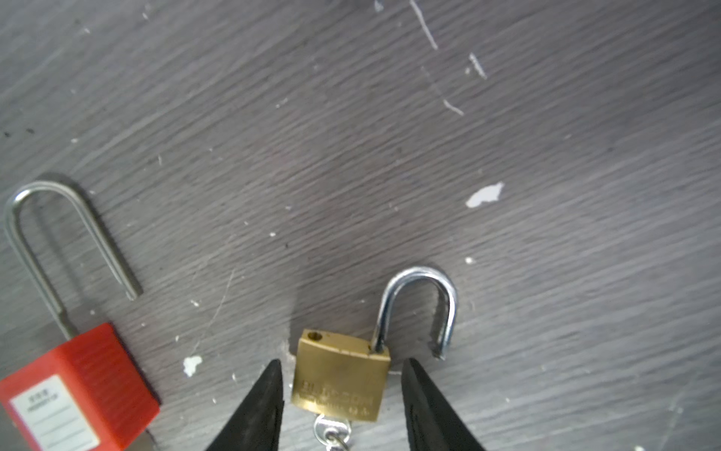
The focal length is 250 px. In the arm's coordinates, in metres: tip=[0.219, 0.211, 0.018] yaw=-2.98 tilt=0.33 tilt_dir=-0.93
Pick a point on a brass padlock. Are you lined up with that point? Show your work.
Brass padlock: at (338, 374)
Where the gripper would land: (341, 373)
Error right in the image: about -0.001 m
Error up in the image: about -0.001 m
Image right, in the arm's axes = (cos(yaw), sin(yaw)) = (cos(-2.98), sin(-2.98)) = (-0.987, -0.161)
Image up, in the arm's axes = (-sin(yaw), cos(yaw)) = (0.161, -0.987)
Move = error right * image right + error up * image up = -0.001 * (-0.987, -0.161) + (-0.001) * (0.161, -0.987) = (0.001, 0.001) m
Goal = tip + move = (0.219, 0.211) + (0.001, 0.001) = (0.220, 0.212) m
Length of the move = sqrt(0.001^2 + 0.001^2) = 0.001 m
Lined up (within 0.02 m)? 0.001 < 0.02, so yes
